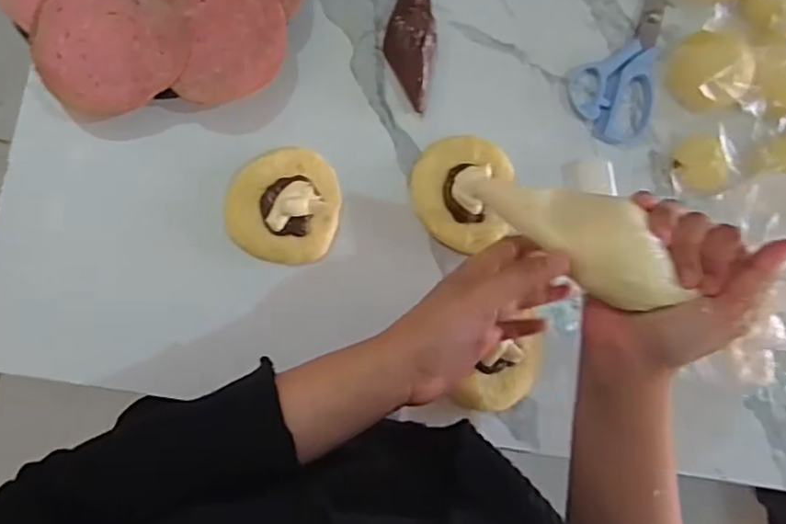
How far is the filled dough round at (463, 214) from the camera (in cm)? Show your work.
Edges: (461, 135), (461, 255)
Actual size ≈ 9.3 cm
Apparent size = 255 - 135 = 120 px
Focal length ≈ 640 px
Distance from the camera = focal length * actual size / apparent size = 640 * 9.3 / 120 = 49.6 cm
